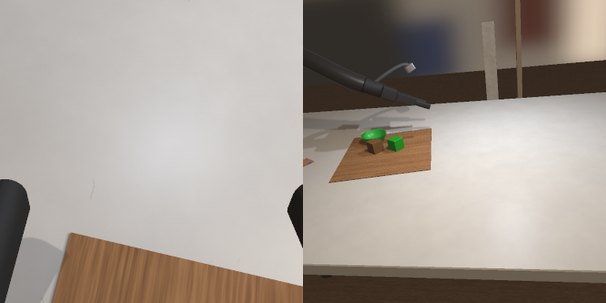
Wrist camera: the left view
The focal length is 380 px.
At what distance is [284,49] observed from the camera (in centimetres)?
29.2

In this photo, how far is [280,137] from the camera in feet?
0.86

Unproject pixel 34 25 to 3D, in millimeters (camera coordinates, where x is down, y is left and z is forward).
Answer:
(-89, 82, 256)

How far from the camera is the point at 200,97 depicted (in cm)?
26.1

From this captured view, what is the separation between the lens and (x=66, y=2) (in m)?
0.27

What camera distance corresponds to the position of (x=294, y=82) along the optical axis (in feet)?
0.92

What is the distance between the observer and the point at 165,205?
0.23 metres

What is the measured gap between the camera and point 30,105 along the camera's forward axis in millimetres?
233

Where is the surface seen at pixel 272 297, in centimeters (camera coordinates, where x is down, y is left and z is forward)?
(8.1, -6.6, 21.9)

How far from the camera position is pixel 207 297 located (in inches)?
8.34

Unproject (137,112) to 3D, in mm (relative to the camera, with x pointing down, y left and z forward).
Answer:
(-26, 9, 247)

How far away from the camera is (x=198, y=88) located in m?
0.26
